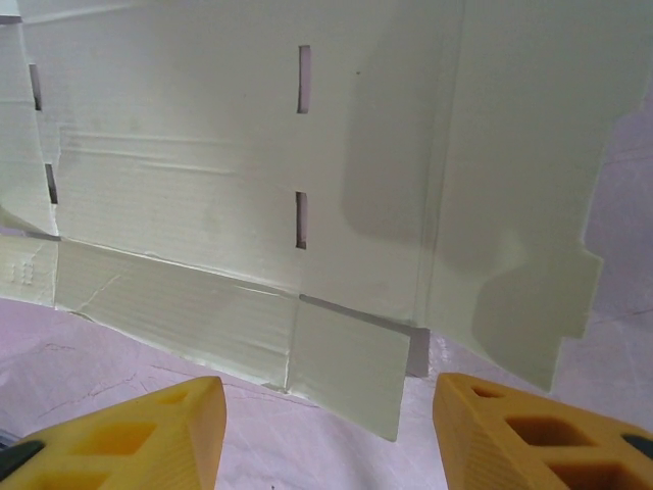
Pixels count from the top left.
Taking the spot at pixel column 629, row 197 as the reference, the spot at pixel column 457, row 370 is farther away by 3 centimetres.
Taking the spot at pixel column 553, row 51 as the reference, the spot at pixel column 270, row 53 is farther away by 4 centimetres.
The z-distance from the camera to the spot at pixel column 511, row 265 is 10 centimetres.
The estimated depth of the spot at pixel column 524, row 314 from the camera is 10 centimetres.
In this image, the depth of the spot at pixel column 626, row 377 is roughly 11 centimetres.
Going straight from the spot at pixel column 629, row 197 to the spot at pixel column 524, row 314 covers 4 centimetres.
